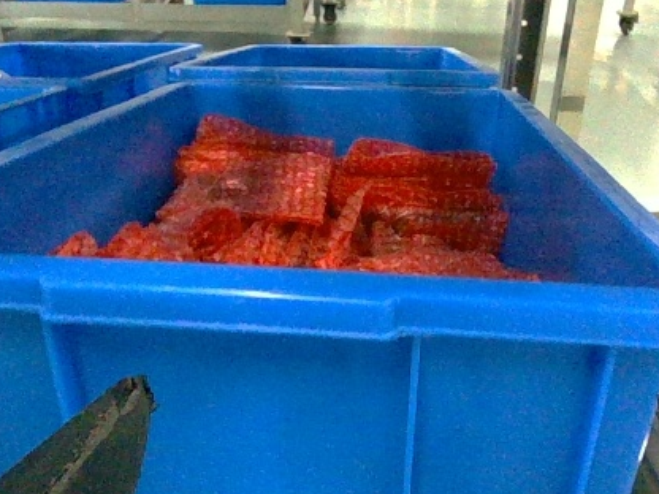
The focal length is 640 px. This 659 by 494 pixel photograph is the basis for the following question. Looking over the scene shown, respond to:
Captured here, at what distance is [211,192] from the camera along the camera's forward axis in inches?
21.53

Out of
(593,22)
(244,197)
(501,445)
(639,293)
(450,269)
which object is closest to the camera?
(639,293)

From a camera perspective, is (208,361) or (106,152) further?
(106,152)

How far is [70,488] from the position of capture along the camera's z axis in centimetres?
7.5

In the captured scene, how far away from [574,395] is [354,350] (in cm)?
7.9

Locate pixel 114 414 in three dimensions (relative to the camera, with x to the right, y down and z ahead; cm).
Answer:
(-2.9, 2.3, 8.7)

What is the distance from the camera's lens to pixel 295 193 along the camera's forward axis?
20.64 inches

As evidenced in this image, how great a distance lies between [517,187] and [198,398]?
1.157ft

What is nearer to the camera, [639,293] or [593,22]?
[639,293]

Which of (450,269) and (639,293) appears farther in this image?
(450,269)

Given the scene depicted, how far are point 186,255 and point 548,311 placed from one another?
0.878ft

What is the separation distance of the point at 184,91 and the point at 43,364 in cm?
45.2

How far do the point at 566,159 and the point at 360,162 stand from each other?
222mm

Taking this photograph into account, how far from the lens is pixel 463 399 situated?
0.735 ft

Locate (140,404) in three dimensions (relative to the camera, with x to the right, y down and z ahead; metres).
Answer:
(-0.028, 0.024, 0.095)

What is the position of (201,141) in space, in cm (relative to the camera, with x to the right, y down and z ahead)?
(-12.4, -10.3, 62.1)

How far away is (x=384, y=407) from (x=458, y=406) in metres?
0.027

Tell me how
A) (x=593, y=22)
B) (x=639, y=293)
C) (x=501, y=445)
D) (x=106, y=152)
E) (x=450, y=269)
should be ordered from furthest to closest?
(x=593, y=22) > (x=106, y=152) > (x=450, y=269) > (x=501, y=445) > (x=639, y=293)

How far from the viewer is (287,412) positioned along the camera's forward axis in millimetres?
235

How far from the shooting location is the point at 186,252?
416mm

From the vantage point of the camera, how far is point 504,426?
0.747 ft

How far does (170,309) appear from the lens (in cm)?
20.7

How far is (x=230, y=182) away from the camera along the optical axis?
1.831 feet
